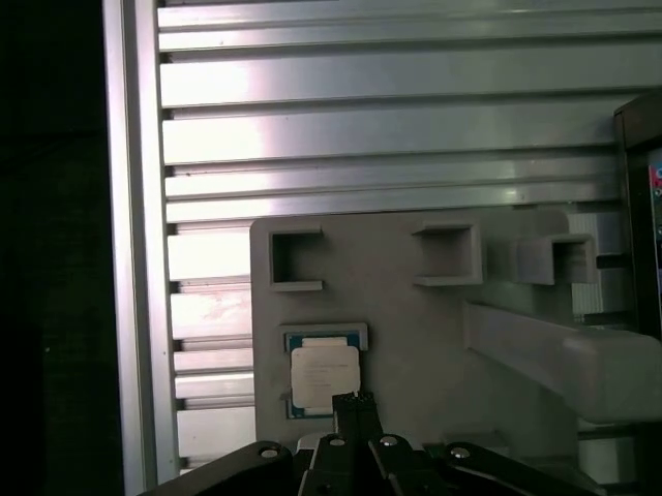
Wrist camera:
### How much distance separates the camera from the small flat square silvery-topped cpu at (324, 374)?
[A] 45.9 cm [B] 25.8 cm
[B]

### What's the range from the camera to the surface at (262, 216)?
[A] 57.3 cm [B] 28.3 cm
[B]

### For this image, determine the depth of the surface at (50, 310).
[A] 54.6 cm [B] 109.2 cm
[B]

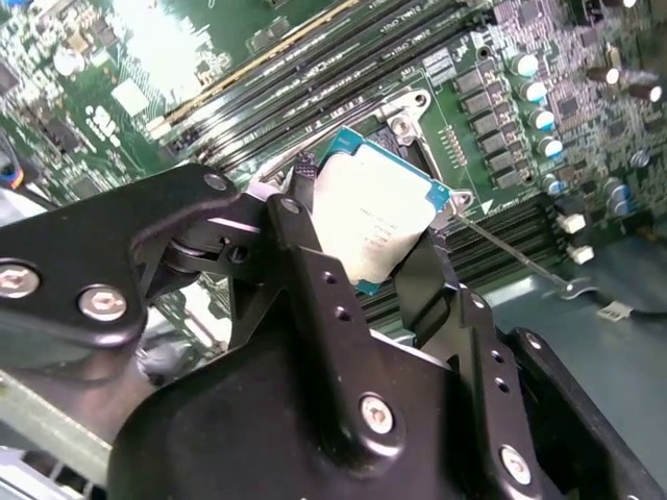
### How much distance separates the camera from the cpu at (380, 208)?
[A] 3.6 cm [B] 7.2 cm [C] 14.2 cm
[C]

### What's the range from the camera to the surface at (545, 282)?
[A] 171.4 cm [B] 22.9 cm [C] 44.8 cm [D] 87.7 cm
[B]

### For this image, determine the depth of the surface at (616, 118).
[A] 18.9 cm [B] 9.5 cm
[A]

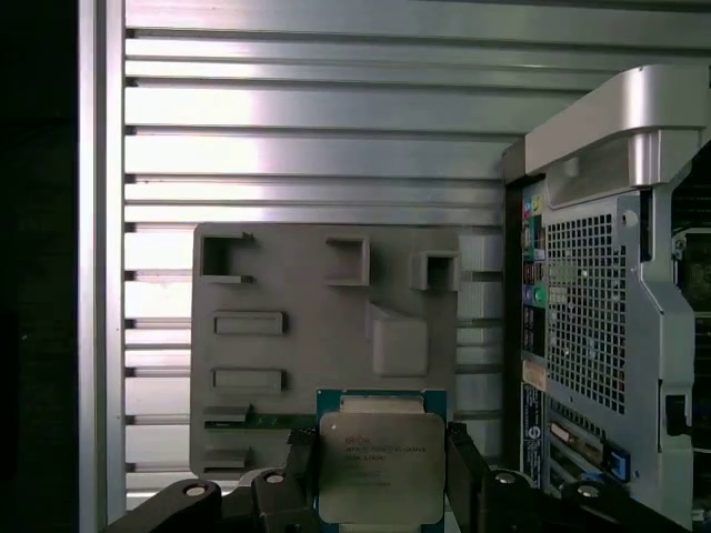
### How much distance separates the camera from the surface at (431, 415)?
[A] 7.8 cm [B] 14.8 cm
[B]

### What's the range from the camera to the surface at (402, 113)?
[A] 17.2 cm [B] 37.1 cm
[B]

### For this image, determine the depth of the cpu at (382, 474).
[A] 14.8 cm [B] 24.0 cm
[A]

